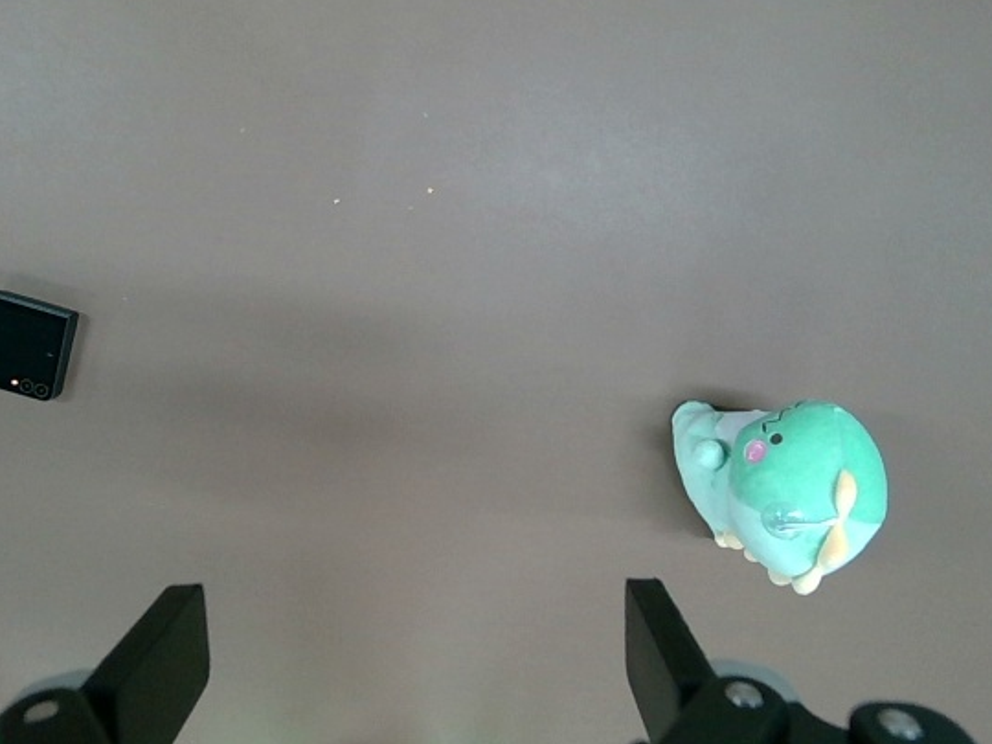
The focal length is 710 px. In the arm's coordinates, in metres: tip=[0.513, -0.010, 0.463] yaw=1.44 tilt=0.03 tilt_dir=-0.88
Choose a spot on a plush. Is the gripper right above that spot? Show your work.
Plush: at (785, 493)
Going straight down, the gripper lands at: (456, 329)
Gap right in the image ≈ 0.223 m
Gap up in the image ≈ -0.093 m
Image right, in the arm's axes = (cos(yaw), sin(yaw)) = (cos(1.44), sin(1.44)) = (0.130, 0.991)
Image up, in the arm's axes = (-sin(yaw), cos(yaw)) = (-0.991, 0.130)
Move = gap right · image right + gap up · image up = 0.223 · (0.130, 0.991) + (-0.093) · (-0.991, 0.130) = (0.121, 0.209) m
Goal = tip + move = (0.513, -0.010) + (0.121, 0.209) = (0.634, 0.199) m
Length of the move = √(0.121² + 0.209²) = 0.241 m
Lined up (within 0.02 m)? 0.241 ≥ 0.02, so no
